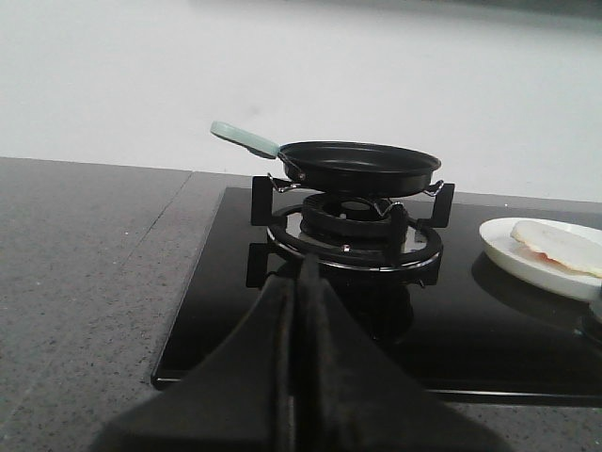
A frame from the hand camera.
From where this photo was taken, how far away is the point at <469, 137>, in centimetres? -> 74.1 cm.
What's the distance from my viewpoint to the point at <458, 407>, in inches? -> 9.9 in.
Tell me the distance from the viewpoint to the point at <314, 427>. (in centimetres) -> 7.3 cm.
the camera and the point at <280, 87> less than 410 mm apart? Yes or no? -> No.
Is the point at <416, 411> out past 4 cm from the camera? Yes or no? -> Yes.
